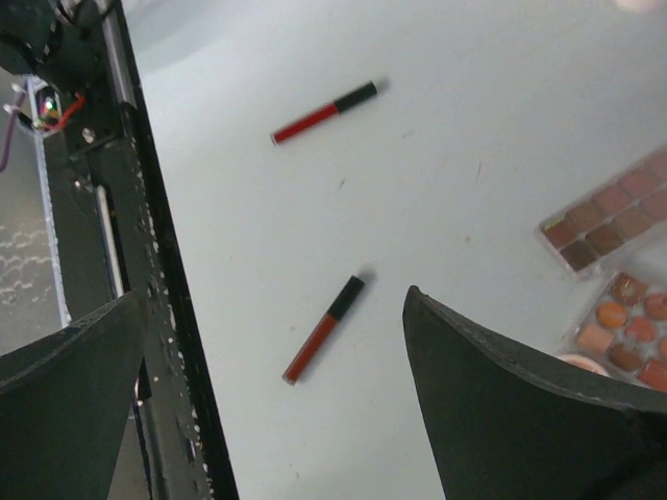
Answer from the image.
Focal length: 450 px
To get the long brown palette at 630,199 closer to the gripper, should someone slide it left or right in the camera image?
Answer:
left
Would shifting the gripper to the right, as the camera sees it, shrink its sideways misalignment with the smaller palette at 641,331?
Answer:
yes
